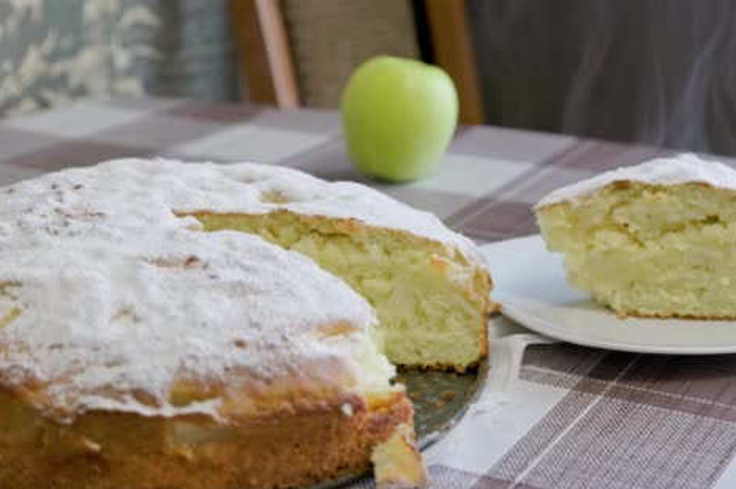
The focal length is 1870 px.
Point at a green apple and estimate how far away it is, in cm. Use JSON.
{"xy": [398, 117], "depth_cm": 118.5}
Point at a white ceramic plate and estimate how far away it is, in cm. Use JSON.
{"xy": [602, 330], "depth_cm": 91.5}
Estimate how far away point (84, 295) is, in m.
0.793
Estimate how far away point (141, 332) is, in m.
0.778
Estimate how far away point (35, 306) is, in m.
0.791
